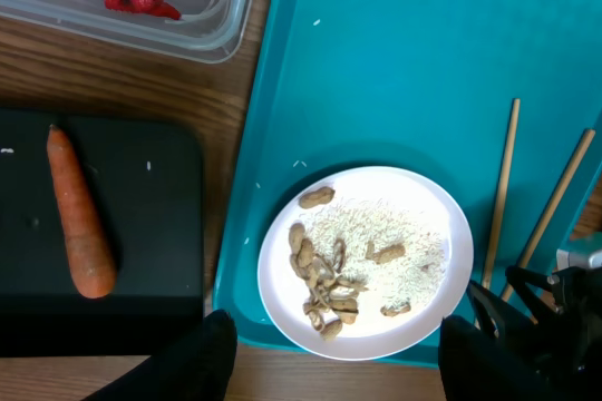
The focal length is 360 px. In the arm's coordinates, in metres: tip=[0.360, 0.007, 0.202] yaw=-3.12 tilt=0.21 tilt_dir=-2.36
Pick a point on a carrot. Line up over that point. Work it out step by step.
Carrot: pixel (94, 272)
Where the gripper would land: (297, 164)
Error right in the image ~ -0.154 m
Error up in the image ~ -0.073 m
Image right, in the arm's axes = (cos(yaw), sin(yaw)) = (cos(-3.12), sin(-3.12)) = (-1.000, -0.022)
Image up, in the arm's axes = (-sin(yaw), cos(yaw)) = (0.022, -1.000)
Move = error right * image right + error up * image up = -0.154 * (-1.000, -0.022) + (-0.073) * (0.022, -1.000) = (0.152, 0.076) m
New position = tip + move = (0.360, 0.007) + (0.152, 0.076) = (0.512, 0.083) m
Distance to move = sqrt(0.152**2 + 0.076**2) = 0.170 m
Already lined up (within 0.02 m)? 0.170 >= 0.02, so no
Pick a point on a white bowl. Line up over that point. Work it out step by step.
White bowl: pixel (378, 335)
Where the gripper would land: (297, 164)
Error right in the image ~ 0.074 m
Error up in the image ~ -0.169 m
Image right, in the arm's axes = (cos(yaw), sin(yaw)) = (cos(-3.12), sin(-3.12)) = (-1.000, -0.022)
Image up, in the arm's axes = (-sin(yaw), cos(yaw)) = (0.022, -1.000)
Move = error right * image right + error up * image up = 0.074 * (-1.000, -0.022) + (-0.169) * (0.022, -1.000) = (-0.078, 0.167) m
New position = tip + move = (0.360, 0.007) + (-0.078, 0.167) = (0.282, 0.174) m
Distance to move = sqrt((-0.078)**2 + 0.167**2) = 0.184 m
Already lined up (within 0.02 m)? 0.184 >= 0.02, so no
